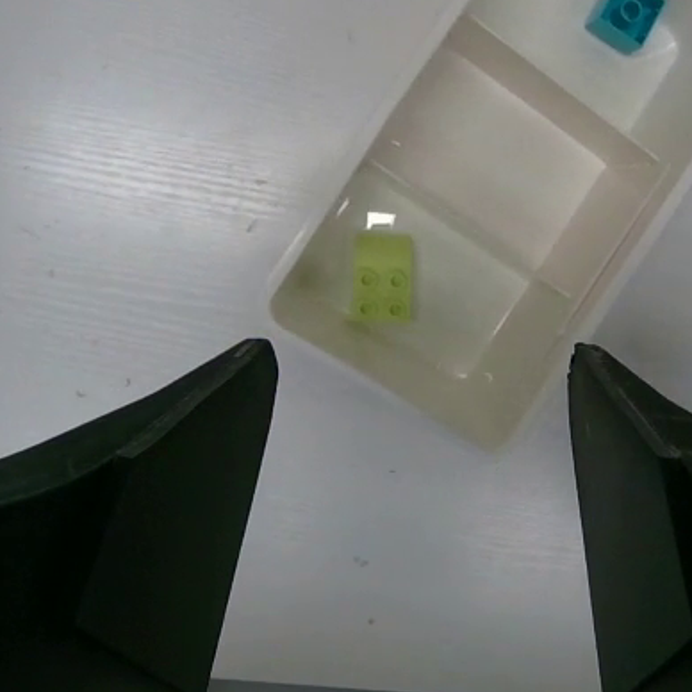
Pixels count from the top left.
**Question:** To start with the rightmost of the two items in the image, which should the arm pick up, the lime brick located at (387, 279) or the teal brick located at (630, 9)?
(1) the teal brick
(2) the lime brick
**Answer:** 1

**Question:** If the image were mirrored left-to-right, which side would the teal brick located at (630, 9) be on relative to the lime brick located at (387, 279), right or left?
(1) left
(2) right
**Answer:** 1

